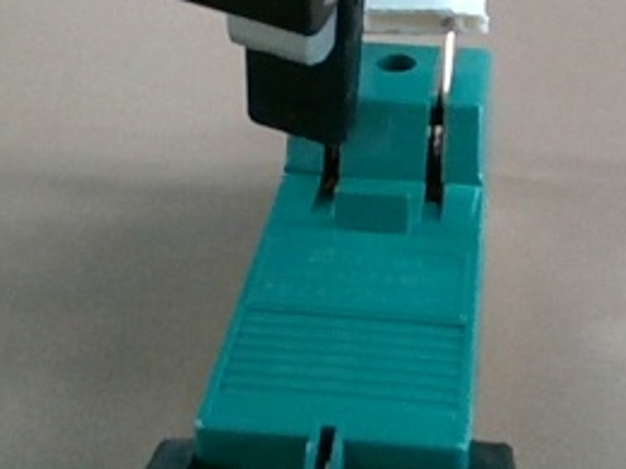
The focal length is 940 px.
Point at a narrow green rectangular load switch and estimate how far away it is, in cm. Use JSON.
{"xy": [335, 417], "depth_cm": 14.6}
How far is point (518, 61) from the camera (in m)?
0.311
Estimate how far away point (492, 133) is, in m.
0.273
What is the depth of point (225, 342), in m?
0.158
